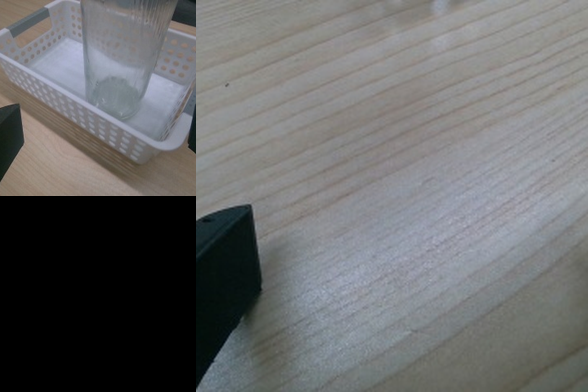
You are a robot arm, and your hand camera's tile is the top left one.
Question: Checking: how far is the surface at x=98, y=72 from the jar at x=126, y=53?
Answer: The distance is about 3.8 cm.

Question: How much distance separates the camera from the jar at x=126, y=53?
Answer: Around 15.6 cm.

Question: Tell me the distance from the viewpoint to the surface at x=41, y=53.
Answer: Around 31.5 cm.

Question: how far between the surface at x=192, y=55 and the surface at x=41, y=53
Answer: Estimated: 24.2 cm.

Question: depth from camera for the surface at x=3, y=74
Answer: Estimated at 29.8 cm.

Question: Order the surface at x=84, y=47 and the surface at x=35, y=130 by distance to the camera: which is closest?
Answer: The surface at x=84, y=47 is the nearer one.

Question: Report the depth value at the surface at x=81, y=158.
Answer: Close to 21.0 cm.

